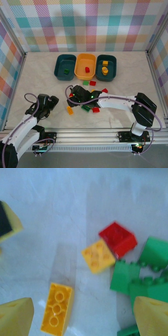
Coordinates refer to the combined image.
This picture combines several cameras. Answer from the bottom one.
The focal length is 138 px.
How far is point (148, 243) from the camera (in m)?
0.162
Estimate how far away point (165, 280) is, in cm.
14.9
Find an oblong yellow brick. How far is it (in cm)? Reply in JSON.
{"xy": [56, 313], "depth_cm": 18.0}
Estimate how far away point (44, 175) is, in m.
0.260
